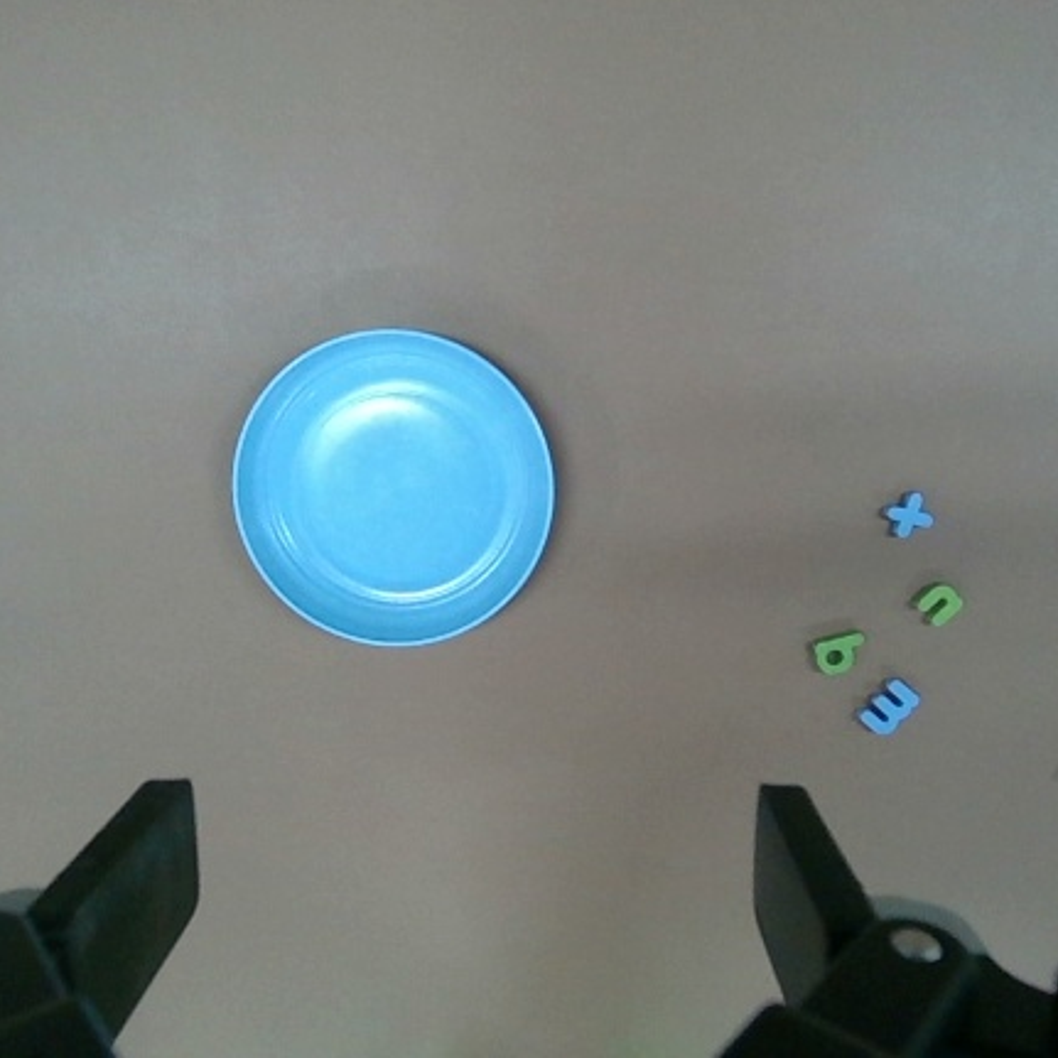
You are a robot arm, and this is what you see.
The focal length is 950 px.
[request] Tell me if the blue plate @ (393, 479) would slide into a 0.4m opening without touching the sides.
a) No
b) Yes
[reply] b
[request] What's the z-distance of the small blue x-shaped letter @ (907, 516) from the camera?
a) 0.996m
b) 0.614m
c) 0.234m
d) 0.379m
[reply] b
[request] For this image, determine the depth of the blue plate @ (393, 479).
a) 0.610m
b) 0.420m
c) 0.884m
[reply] a
